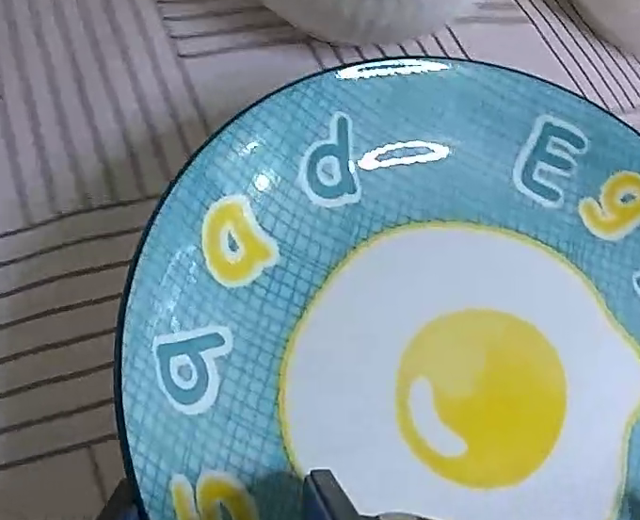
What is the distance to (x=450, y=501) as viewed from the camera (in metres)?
0.180

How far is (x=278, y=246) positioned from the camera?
0.621 feet

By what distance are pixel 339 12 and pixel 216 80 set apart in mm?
52

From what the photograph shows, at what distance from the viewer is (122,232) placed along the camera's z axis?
22.2 cm

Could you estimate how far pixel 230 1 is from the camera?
0.908ft

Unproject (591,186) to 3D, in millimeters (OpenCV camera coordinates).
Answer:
(88, -25, 216)

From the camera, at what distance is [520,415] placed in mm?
198

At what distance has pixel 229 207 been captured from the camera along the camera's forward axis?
181 millimetres

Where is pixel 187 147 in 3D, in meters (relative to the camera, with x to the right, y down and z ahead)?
(-0.045, -0.039, 0.241)

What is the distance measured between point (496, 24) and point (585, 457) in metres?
0.198

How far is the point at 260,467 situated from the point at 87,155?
0.126 meters

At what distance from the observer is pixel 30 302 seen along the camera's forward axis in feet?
0.670

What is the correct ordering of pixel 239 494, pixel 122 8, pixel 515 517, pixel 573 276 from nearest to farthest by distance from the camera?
pixel 239 494 < pixel 515 517 < pixel 573 276 < pixel 122 8

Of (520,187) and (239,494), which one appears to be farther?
(520,187)

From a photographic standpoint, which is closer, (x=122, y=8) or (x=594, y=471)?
(x=594, y=471)

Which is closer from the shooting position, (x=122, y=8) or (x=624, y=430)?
(x=624, y=430)

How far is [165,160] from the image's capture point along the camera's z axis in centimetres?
23.6

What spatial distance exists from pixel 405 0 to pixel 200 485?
174 mm

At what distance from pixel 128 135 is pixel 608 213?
163mm

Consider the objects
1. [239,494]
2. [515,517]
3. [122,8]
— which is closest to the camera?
[239,494]

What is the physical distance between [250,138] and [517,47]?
0.565 ft

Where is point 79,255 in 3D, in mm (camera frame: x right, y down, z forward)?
(-75, -2, 215)

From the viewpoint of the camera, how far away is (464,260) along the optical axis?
0.210m
